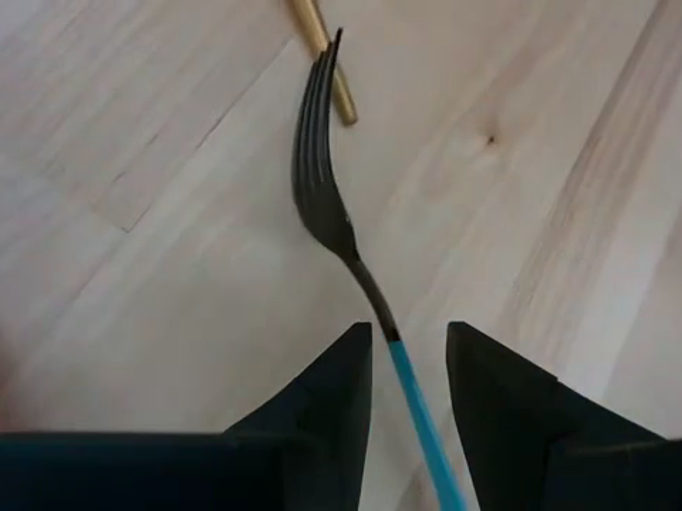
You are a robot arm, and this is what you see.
If I'm looking through this camera, how far away is the desk seen at column 588, row 171 (mm)? Roughly is fine.
152
is the point at column 229, row 124 closer than 50mm to the camera
no
Distance of the blue-handled fork seen at column 334, row 213 from the lens (mm)? Roughly is fine.
123
What's the straight distance from the desk seen at column 588, row 171 over to the blue-handled fork seen at column 334, row 213 (mm)? Roughly is fine.
93
What distance is there between the point at column 395, row 442 and the point at column 144, row 83 (mm)? Roughly is fine.
111
Depth of the point at column 253, row 229 from the viewer (mm)? Roughly is fine.
117
Estimate the distance that separates the point at column 154, row 322 and the point at column 587, row 135. Report lengths in mm. Roughly is fine.
148
